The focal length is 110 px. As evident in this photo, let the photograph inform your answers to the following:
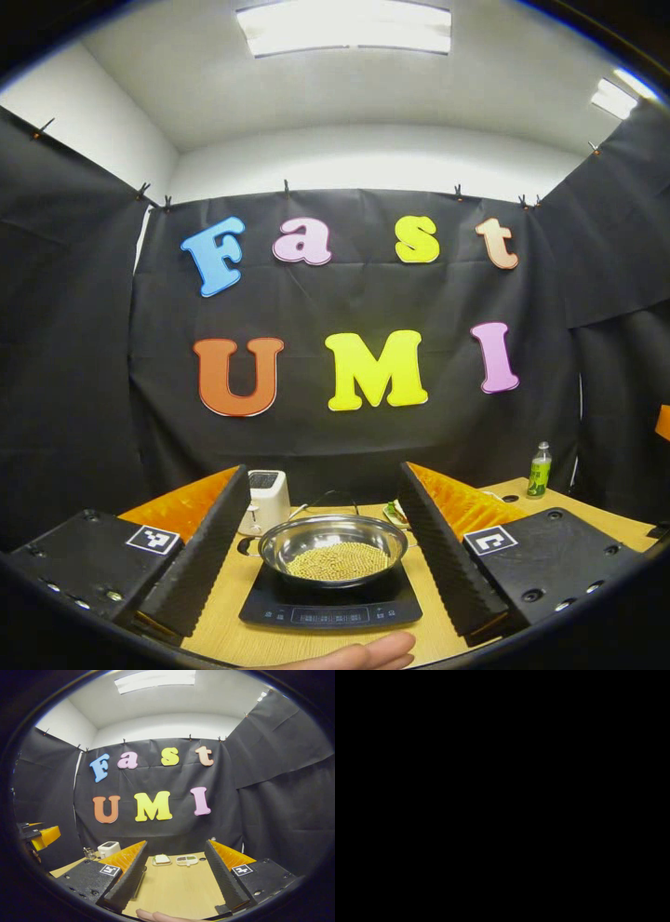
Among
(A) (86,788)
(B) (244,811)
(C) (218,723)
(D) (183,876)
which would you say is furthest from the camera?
(C) (218,723)

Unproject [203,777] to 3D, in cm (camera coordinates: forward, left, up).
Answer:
(112.5, -37.7, 22.5)

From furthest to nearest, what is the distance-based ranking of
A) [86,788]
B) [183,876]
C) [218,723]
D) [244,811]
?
1. [218,723]
2. [86,788]
3. [244,811]
4. [183,876]

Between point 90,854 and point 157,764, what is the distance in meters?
1.215

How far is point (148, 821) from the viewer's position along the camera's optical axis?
1058mm

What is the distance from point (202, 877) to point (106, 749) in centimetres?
174.7

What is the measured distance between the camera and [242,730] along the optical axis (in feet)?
2.405

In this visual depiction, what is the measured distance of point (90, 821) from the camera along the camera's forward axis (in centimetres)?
95.6

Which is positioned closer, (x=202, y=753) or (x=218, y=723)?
(x=202, y=753)

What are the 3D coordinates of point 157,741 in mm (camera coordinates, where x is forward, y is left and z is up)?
(1265, 137, 781)

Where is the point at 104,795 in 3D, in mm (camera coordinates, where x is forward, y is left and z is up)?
(1062, 675, 6)

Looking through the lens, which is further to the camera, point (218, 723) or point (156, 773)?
point (218, 723)

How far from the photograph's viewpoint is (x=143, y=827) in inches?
40.93

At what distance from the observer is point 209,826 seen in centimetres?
102.1

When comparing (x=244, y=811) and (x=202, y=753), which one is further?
(x=202, y=753)

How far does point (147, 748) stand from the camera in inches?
49.15

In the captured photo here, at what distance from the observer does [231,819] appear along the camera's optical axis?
980 millimetres

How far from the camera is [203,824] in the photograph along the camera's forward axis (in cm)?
102.8

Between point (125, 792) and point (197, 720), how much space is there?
74.97 inches

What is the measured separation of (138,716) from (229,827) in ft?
8.773

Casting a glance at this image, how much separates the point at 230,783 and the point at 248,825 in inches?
20.91

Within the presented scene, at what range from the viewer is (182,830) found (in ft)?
3.321

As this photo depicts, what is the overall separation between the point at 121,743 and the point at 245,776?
1.502 meters
